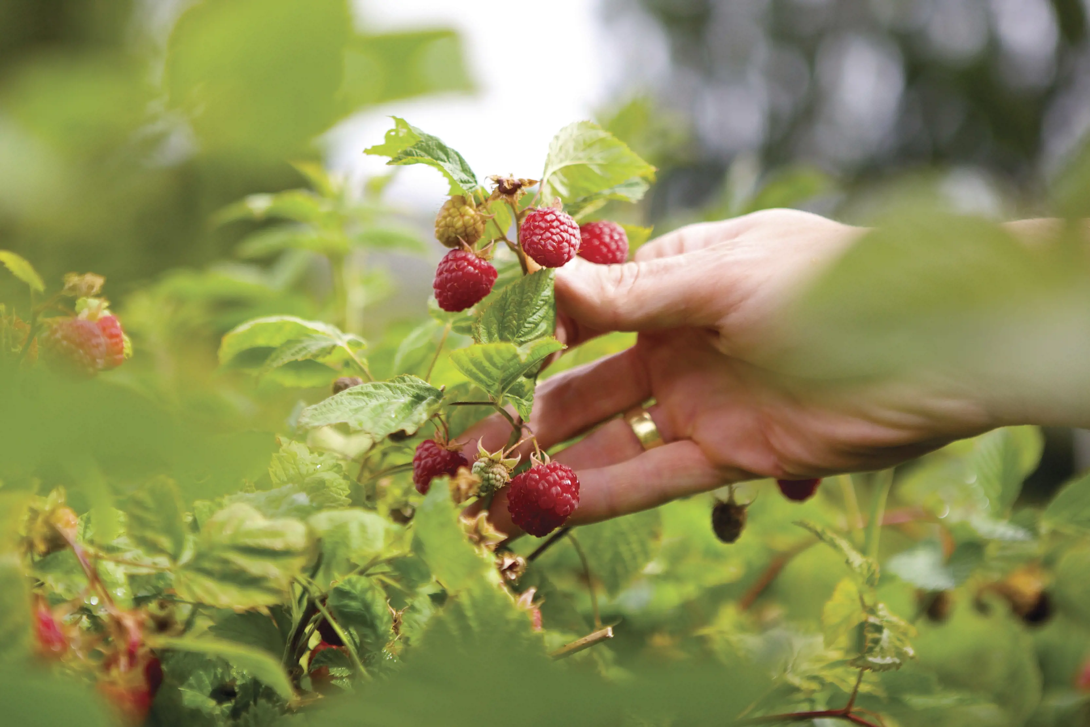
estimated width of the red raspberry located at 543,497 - 1.8 cm
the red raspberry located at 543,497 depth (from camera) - 28.0 cm
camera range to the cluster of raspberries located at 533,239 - 27.8 cm
